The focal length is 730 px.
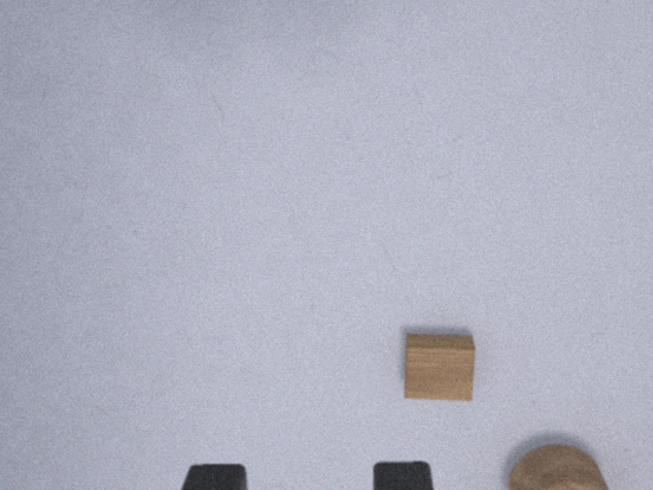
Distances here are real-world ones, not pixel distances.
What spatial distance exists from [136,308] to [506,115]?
0.185m

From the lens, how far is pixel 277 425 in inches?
13.62

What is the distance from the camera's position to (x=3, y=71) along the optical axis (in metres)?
0.315

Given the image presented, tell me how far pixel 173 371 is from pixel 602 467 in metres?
0.207

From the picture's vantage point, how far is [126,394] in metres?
0.350

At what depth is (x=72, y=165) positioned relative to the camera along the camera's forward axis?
323mm

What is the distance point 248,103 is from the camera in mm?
307

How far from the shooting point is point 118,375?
347 mm

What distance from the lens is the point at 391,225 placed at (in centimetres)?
31.5

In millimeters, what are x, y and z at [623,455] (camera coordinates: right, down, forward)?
(139, 99, 332)

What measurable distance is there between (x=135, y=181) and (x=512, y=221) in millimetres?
163

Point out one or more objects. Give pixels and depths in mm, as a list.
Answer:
- block (440, 367): 313 mm

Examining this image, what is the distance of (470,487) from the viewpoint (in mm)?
344

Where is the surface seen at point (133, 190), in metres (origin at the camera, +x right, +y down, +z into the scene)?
(-0.084, -0.023, 0.323)
